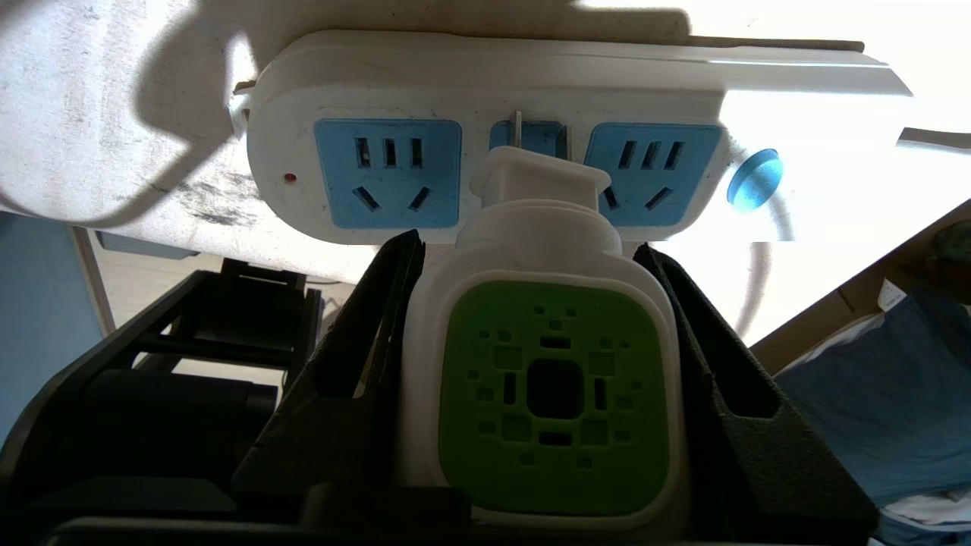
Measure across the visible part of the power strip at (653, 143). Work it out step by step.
Actual size: about 16.6 cm
Opposite edges: (247, 134), (885, 149)
Size in the image = sqrt((885 - 247)^2 + (149 - 134)^2) = 638 px
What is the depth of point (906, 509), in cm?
115.4
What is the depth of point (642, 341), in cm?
7.9
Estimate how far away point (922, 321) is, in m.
0.941
